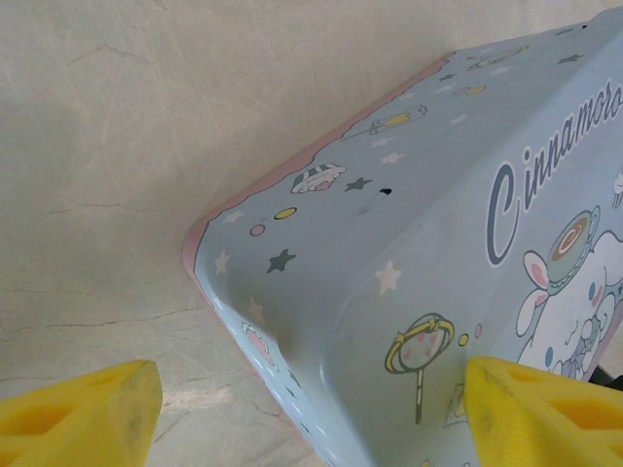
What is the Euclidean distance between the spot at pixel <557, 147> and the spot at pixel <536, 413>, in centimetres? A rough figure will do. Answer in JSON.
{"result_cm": 6}
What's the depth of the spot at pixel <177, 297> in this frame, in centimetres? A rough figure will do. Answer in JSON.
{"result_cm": 12}
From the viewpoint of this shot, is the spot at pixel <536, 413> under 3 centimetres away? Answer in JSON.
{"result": false}
